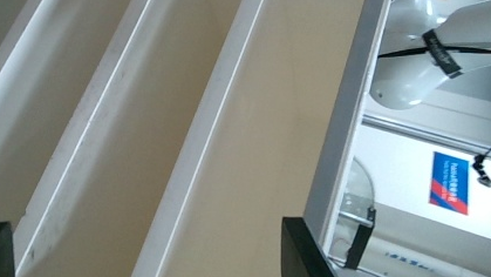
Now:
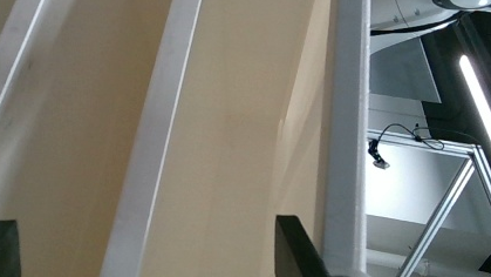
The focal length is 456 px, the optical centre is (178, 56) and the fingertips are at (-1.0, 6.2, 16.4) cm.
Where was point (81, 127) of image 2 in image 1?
[157, 120]
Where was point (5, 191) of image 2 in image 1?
[100, 161]
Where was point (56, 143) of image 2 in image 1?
[137, 131]
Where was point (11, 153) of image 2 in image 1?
[105, 135]
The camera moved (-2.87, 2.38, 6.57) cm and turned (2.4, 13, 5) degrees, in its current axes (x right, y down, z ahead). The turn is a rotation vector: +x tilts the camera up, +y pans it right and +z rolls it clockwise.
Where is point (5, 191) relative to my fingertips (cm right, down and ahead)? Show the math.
Match in image 1: (100, 161)
Lens distortion: small, but there's too little parallax to triangulate reliably
Estimated depth ≈ 17.6 cm
Right of the camera = (x - centre x) * depth / focal length = (5 - 178) * 17.6 / 456 = -6.7 cm
Down from the camera = (y - centre y) * depth / focal length = (191 - 56) * 17.6 / 456 = 5.2 cm
From the fingertips = (right, down, depth) - fingertips = (-6.7, 5.2, 17.6) - (-1.0, 6.2, 16.4) = (-5.7, -1.0, 1.2) cm
Is that point where the fingertips would close? no
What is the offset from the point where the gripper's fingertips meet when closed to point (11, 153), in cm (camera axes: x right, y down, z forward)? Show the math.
Match in image 1: (105, 135)
Lens distortion: small
Without the rotation = (105, 135) rotated by (-2.4, -13, -5) degrees = (1, 172)
Shift in y = 172 - 153 = 19 px
Pixels from centre = 172 - 56 = 116 px
Depth = (focal length * move down - pixels from centre * move ahead) / shift = (456 * 2.38 - 116 * 6.57) / 19 = (1085.28 - 762.12) / 19 = 323.16 / 19 = 17.0 cm
Right of the camera = (x - centre x) * depth / focal length = (11 - 178) * 17.0 / 456 = -6.2 cm
Down from the camera = (y - centre y) * depth / focal length = (153 - 56) * 17.0 / 456 = 3.6 cm
From the fingertips = (right, down, depth) - fingertips = (-6.2, 3.6, 17.0) - (-1.0, 6.2, 16.4) = (-5.2, -2.6, 0.6) cm
Is that point where the fingertips would close? no
